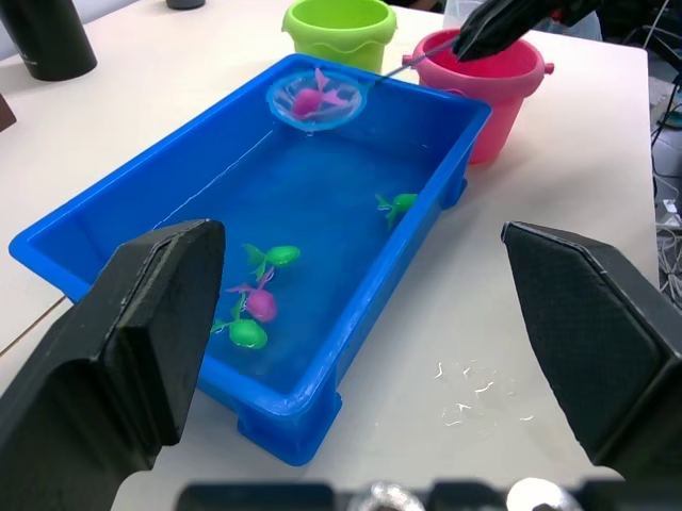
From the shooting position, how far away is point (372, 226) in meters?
0.343

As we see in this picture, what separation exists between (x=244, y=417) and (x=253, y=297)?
3.07 inches

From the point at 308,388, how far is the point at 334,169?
24.5cm

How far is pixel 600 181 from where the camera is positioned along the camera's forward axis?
1.363 ft

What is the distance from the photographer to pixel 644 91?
0.551 metres

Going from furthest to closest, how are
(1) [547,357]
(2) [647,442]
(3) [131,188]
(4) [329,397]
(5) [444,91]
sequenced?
(5) [444,91], (3) [131,188], (4) [329,397], (1) [547,357], (2) [647,442]

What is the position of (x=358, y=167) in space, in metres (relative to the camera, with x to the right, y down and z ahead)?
(0.018, -0.071, 0.396)

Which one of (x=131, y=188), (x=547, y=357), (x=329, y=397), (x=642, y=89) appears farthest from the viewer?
(x=642, y=89)

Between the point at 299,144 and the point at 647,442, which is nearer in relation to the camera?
the point at 647,442

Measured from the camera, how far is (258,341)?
0.256m

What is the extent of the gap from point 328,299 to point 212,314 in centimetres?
20.4

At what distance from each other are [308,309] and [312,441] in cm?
8.5

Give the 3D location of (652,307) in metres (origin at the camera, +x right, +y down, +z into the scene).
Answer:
(0.046, 0.010, 0.061)

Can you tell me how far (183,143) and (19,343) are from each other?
0.169 metres

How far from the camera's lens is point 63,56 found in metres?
0.529

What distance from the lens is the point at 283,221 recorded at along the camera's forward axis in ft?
1.111

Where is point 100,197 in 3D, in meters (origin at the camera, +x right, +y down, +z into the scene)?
(-0.149, -0.029, 0.262)

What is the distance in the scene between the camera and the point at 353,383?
26.0 cm

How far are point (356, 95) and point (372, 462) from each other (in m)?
0.289

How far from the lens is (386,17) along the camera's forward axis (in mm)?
472

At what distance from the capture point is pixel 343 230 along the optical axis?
13.24 inches

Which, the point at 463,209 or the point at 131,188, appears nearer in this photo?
the point at 131,188

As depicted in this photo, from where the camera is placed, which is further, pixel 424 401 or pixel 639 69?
pixel 639 69
